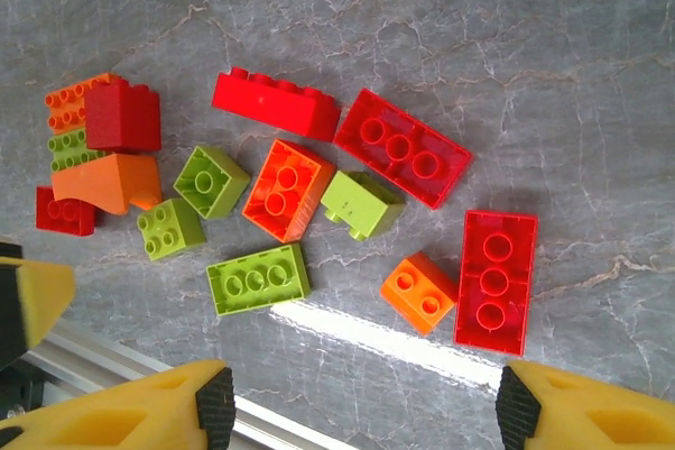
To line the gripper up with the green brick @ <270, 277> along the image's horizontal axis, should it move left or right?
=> left
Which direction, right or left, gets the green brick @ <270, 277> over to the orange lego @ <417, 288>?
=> right
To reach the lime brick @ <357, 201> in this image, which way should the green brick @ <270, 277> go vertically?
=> up
